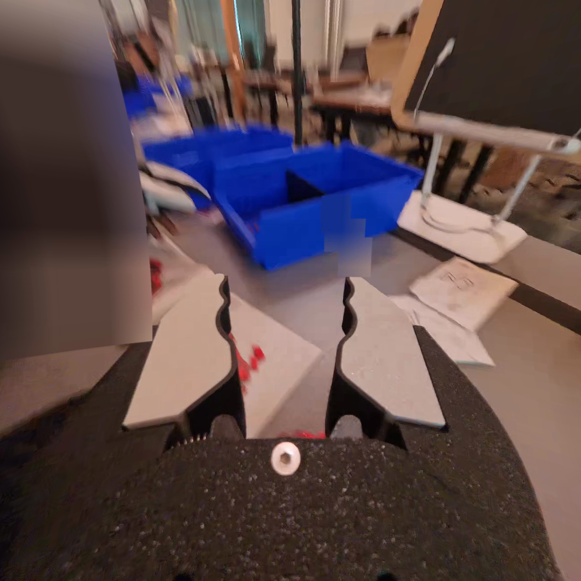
viewer distance to pixel 523,210: 190.3 cm
pixel 480,298 distance from lens: 31.5 cm
pixel 431,375 camera distance: 7.1 cm
real distance pixel 96,417 to pixel 523,210: 270.6 cm
farther of pixel 96,417 and pixel 159,218: pixel 159,218
